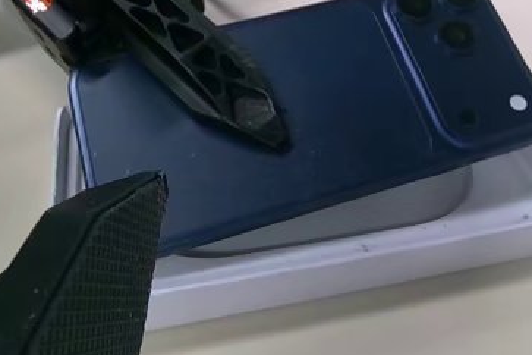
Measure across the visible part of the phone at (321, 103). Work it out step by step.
Actual span ≈ 16.6 cm
Edge pixels: (83, 174), (515, 47)
Span in the image = √((515 - 83)² + (174 - 47)²) = 450 px
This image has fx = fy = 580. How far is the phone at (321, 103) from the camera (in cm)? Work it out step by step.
Distance = focal length × actual span / span in the image = 580 × 16.6 / 450 = 21.4 cm
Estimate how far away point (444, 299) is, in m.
0.205
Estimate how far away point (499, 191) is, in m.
0.228
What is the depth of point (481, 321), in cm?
20.1
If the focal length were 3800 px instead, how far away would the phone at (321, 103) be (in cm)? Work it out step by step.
Distance = focal length × actual span / span in the image = 3800 × 16.6 / 450 = 140.2 cm
